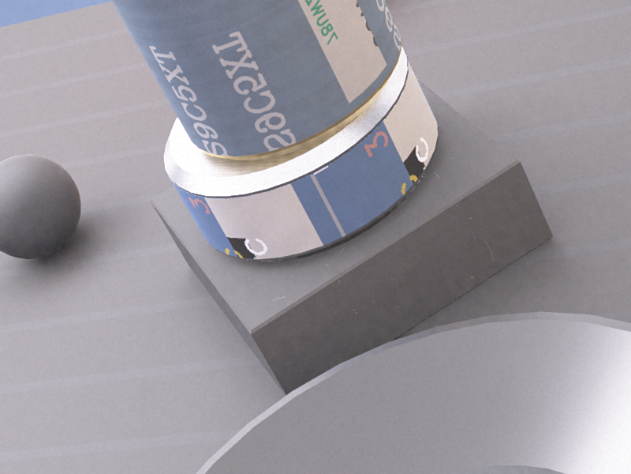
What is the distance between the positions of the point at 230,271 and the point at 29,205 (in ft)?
0.413

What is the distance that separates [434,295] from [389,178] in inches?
1.61

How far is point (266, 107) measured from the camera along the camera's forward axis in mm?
528

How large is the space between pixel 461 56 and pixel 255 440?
0.218 meters

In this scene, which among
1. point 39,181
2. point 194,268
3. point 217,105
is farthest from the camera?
point 39,181

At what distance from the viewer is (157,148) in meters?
0.722

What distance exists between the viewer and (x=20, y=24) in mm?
874

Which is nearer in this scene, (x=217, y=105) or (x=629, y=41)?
(x=217, y=105)

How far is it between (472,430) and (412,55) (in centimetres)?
22.8

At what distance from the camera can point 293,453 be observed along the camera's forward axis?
1.689 feet

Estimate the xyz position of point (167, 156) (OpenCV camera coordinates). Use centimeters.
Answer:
(-4.7, -2.6, 57.6)

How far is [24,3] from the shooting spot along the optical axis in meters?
3.077

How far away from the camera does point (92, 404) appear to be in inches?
23.81

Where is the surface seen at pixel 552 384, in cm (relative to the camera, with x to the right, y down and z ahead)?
(6.5, 4.1, 49.6)

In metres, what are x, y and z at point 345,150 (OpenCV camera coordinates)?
(0.009, -0.026, 0.538)

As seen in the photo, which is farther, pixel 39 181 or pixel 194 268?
pixel 39 181

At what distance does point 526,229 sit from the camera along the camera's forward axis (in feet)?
1.854

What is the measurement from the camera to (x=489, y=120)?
0.638 m

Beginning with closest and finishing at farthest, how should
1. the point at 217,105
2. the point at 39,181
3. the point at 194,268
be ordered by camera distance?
the point at 217,105 → the point at 194,268 → the point at 39,181

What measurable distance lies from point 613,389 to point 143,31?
0.559 ft

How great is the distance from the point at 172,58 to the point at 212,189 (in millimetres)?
46

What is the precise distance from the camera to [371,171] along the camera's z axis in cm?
54.5

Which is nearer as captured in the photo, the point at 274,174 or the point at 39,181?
the point at 274,174
